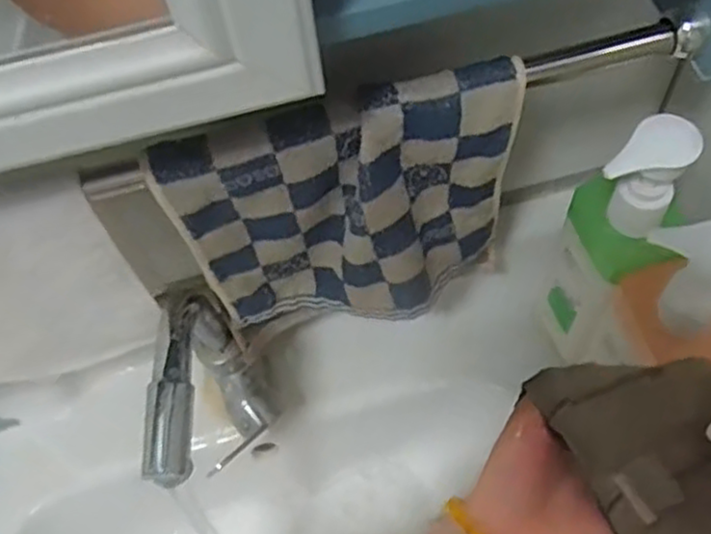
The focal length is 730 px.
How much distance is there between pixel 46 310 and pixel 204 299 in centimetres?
10.1

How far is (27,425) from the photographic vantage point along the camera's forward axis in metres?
0.68

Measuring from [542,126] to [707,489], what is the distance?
1.069 feet

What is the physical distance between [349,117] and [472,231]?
0.527 ft

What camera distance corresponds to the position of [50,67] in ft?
0.86

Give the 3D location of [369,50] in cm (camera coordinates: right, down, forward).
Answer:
(0.8, -12.4, 42.0)

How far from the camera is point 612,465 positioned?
0.38 m

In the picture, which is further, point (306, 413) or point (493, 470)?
point (306, 413)

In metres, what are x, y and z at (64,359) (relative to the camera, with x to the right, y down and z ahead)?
(-0.209, 0.066, 0.524)

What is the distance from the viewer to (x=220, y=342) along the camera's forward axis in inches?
22.48

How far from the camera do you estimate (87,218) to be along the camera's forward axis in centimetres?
40.1

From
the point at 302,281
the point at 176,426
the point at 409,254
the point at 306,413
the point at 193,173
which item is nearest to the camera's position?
the point at 193,173

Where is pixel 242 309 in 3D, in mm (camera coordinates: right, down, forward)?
(-83, 31, 536)

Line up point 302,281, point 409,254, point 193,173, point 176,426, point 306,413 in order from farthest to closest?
1. point 306,413
2. point 302,281
3. point 409,254
4. point 176,426
5. point 193,173

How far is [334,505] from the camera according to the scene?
752 mm

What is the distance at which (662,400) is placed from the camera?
0.39 meters

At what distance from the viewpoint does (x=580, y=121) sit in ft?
1.99

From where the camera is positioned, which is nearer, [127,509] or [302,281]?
[302,281]

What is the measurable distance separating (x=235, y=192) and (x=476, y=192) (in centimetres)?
16.0

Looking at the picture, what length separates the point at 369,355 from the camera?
0.67 meters

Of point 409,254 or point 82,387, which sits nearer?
point 409,254

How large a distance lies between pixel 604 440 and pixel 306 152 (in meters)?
0.22

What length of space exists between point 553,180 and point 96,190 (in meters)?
0.40
